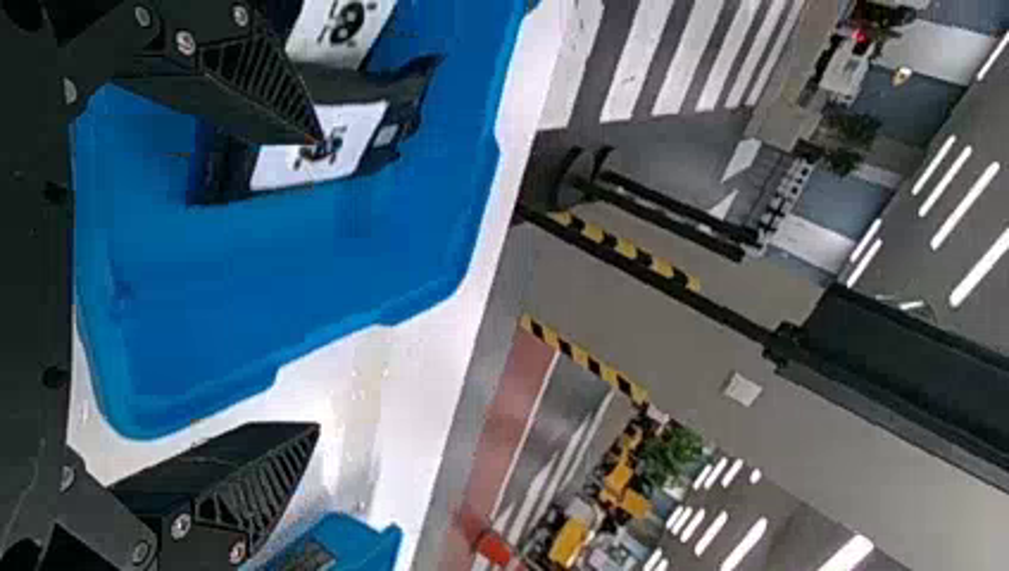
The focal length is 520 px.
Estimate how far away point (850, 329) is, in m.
1.42
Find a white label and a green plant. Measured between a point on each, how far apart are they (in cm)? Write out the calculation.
White label: at (291, 165), depth ≈ 26.0 cm
Green plant: at (669, 453), depth ≈ 1018.6 cm
Difference in the image plane ≈ 481.5 cm
Depth difference = 1018.6 - 26.0 = 992.6 cm
Total distance = sqrt(difference in the image plane^2 + depth difference^2) = sqrt(481.5^2 + 992.6^2) = 1103.2 cm
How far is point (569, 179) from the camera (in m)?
2.50
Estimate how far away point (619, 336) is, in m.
2.62
